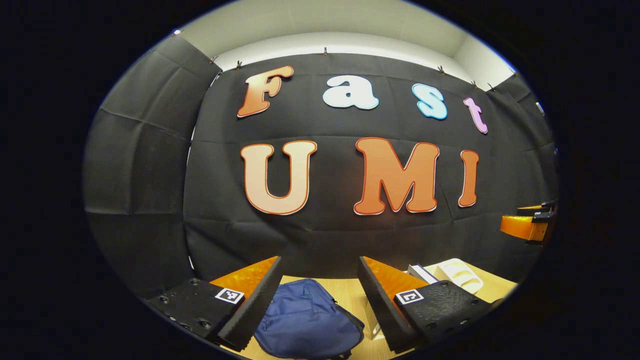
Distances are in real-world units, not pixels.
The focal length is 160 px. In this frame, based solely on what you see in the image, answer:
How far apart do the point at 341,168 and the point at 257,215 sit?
39.0cm

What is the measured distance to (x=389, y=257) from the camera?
0.58m

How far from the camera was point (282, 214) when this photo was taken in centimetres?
58.5

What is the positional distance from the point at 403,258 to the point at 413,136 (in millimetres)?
584

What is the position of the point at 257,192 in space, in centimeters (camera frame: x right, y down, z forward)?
(-24.0, 4.1, 59.0)

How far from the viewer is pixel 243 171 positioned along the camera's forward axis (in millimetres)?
611

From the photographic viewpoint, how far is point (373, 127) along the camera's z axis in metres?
0.55

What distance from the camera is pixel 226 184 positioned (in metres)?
0.61

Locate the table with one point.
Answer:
(350,295)

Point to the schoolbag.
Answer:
(307, 320)

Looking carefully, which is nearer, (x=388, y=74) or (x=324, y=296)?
(x=324, y=296)

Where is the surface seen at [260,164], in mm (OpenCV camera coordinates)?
(-229, -83, 593)

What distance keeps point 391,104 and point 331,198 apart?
19.36 inches

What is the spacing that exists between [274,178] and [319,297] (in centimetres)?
51.9

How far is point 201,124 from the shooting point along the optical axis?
0.61m

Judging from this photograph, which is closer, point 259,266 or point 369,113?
point 259,266

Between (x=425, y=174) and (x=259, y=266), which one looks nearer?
(x=259, y=266)

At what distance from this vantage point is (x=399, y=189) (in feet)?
1.76

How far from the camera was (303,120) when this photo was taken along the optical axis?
587 millimetres
